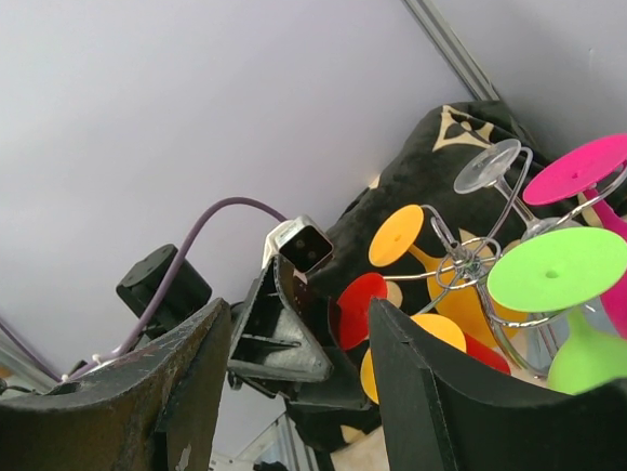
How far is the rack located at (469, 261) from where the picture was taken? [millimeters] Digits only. 338
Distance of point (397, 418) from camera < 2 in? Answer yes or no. No.
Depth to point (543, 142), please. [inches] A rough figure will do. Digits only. 33
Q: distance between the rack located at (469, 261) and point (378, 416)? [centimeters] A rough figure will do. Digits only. 48
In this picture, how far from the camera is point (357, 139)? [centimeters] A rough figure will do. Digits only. 84
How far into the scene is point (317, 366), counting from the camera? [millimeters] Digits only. 278
